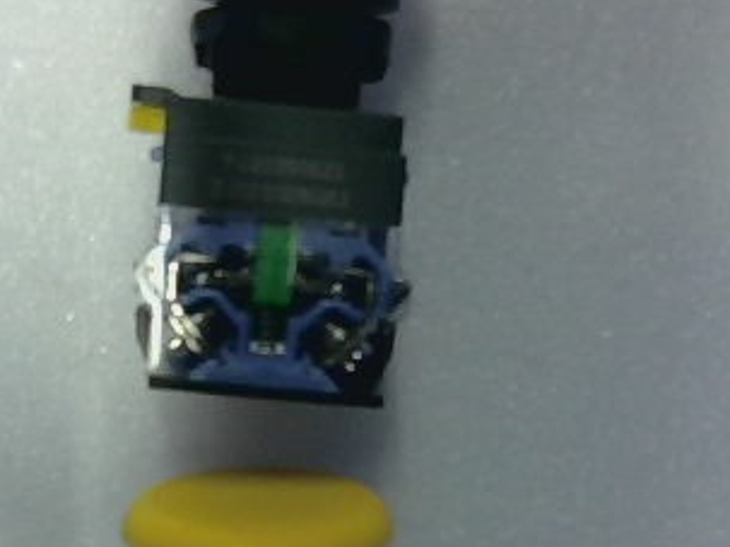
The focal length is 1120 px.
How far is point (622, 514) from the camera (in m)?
0.183
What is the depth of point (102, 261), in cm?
17.8
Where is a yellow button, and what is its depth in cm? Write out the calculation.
Pixel: (232, 524)
Edge pixels: (123, 527), (388, 519)
Apparent size = √((388 − 123)² + (527 − 519)²) = 265 px
Physical size ≈ 3.9 cm
Distance from the camera = focal length × physical size / apparent size = 1120 × 3.9 / 265 = 16.5 cm
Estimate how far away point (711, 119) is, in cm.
17.6
